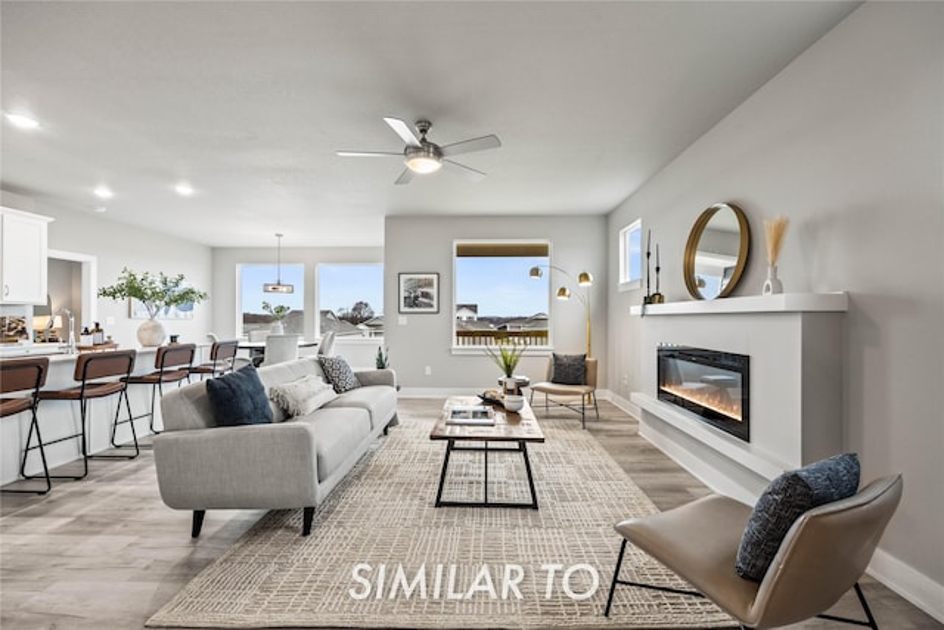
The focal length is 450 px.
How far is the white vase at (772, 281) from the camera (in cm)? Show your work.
Edges: (772, 263), (772, 295)
Actual size ≈ 17.6 cm
Size in the image = 295 - 263 = 32 px
Depth = focal length × actual size / size in the image = 450 × 17.6 / 32 = 247.5 cm
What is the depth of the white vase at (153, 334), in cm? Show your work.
Edges: (136, 333), (166, 333)
Actual size ≈ 28.0 cm
Size in the image = 166 - 136 = 30 px
Depth = focal length × actual size / size in the image = 450 × 28.0 / 30 = 420.0 cm
